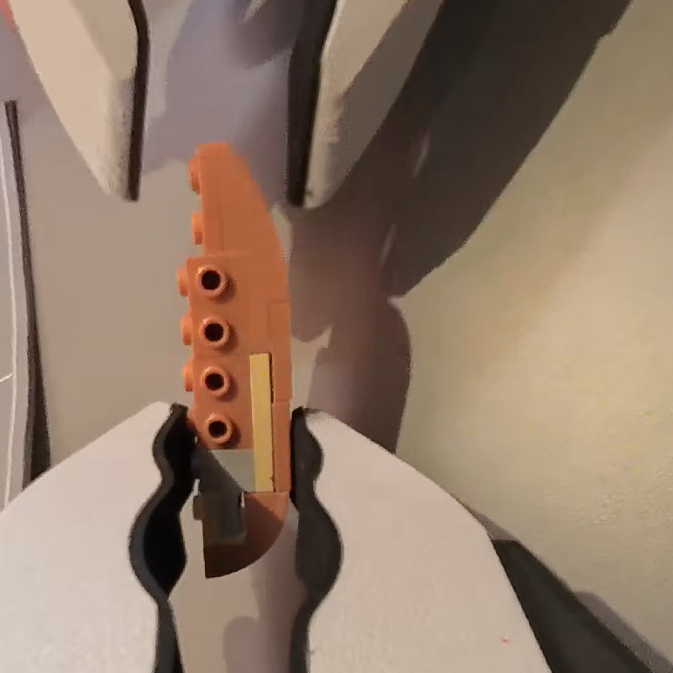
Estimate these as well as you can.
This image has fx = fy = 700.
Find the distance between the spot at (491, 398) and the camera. 138mm.
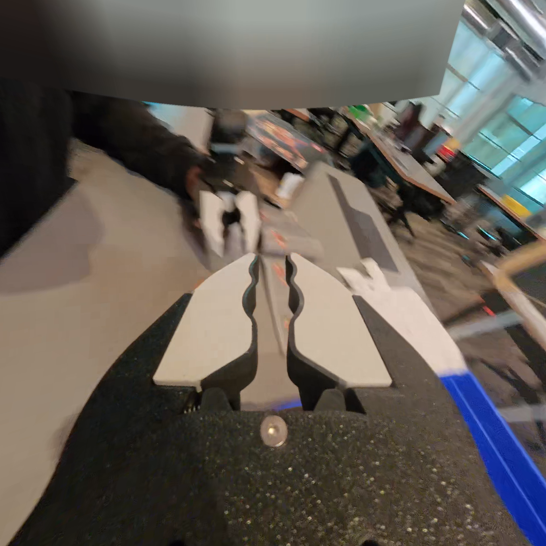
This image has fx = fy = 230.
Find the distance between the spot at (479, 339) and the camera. 2242mm.
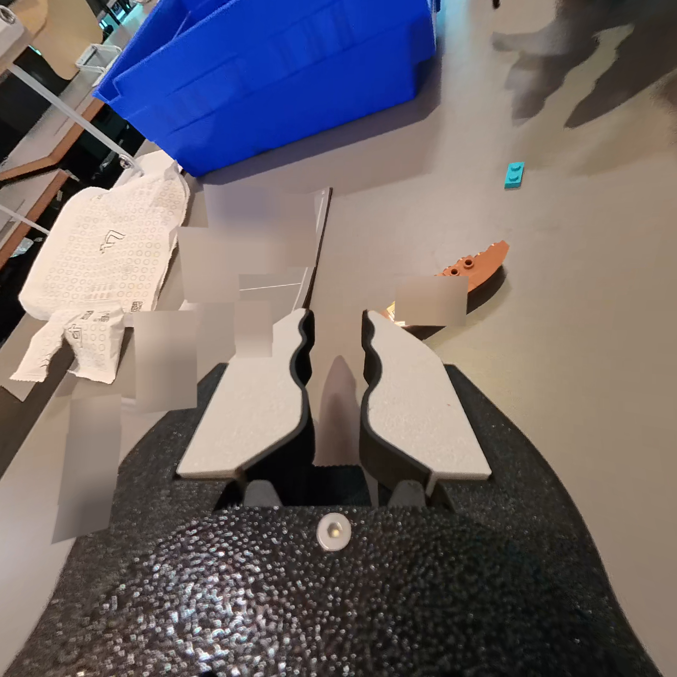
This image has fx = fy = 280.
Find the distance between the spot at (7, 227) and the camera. 1138mm.
